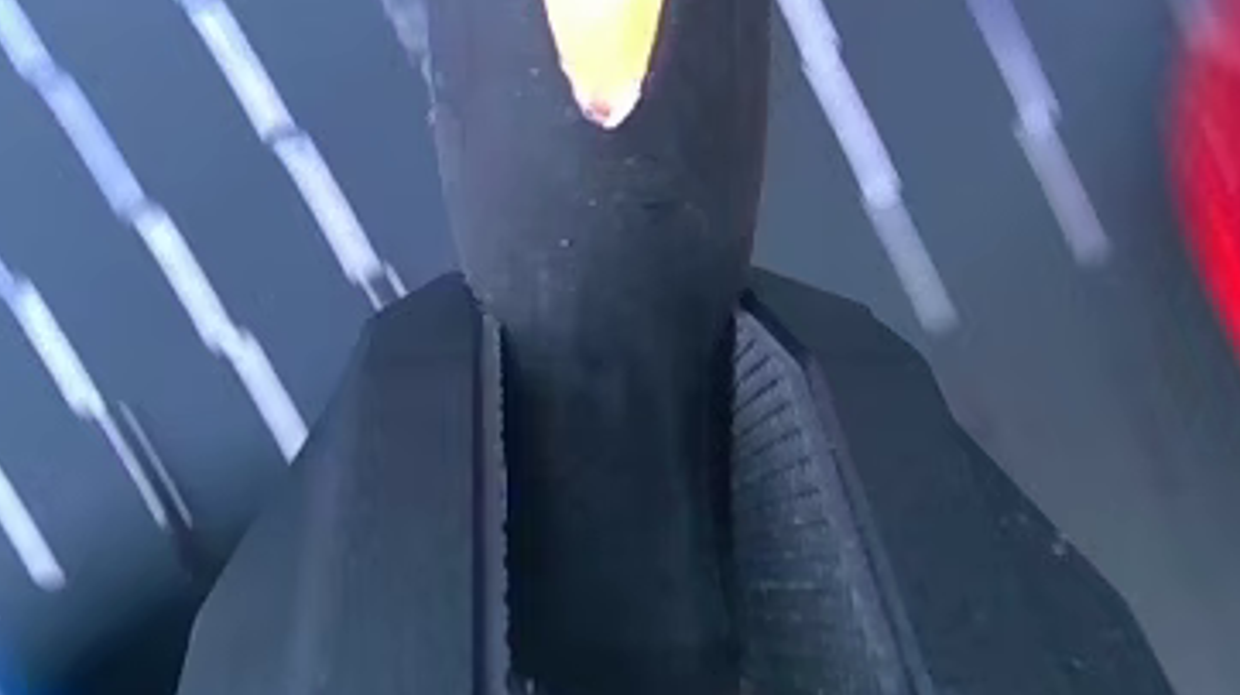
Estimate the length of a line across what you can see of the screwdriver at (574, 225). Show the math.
Actual size ≈ 1.9 cm
Opposite edges: (452, 232), (753, 217)
Apparent size = √((753 - 452)² + (232 - 217)²) = 301 px
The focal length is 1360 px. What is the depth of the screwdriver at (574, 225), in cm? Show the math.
Distance from the camera = focal length × actual size / apparent size = 1360 × 1.9 / 301 = 8.6 cm
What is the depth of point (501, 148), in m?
0.08
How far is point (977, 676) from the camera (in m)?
0.06
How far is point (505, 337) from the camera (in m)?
0.08
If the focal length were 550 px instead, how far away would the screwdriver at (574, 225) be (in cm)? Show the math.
Distance from the camera = focal length × actual size / apparent size = 550 × 1.9 / 301 = 3.5 cm
